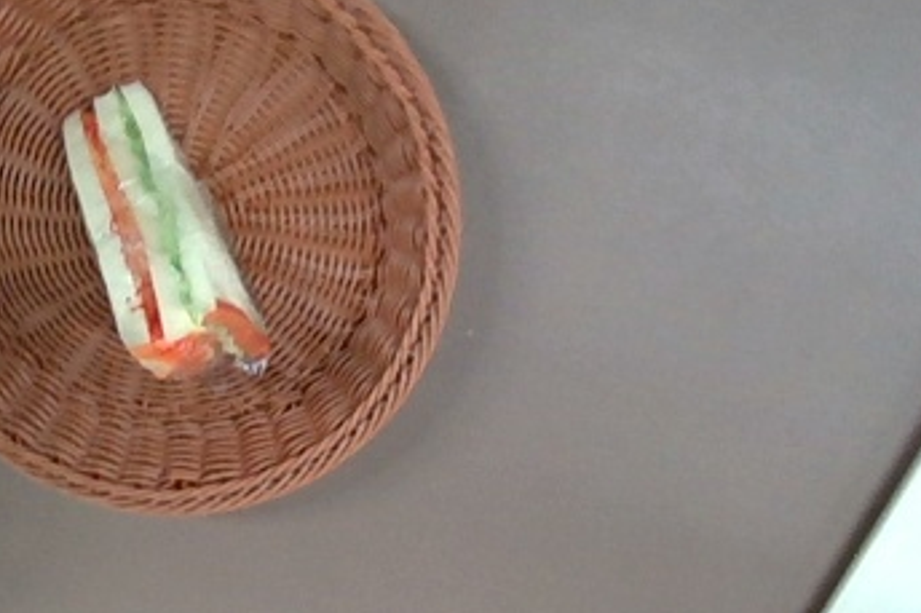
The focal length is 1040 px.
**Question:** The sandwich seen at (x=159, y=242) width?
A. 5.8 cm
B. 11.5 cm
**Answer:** A.

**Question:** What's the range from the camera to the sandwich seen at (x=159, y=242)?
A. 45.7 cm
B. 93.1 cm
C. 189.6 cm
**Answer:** A.

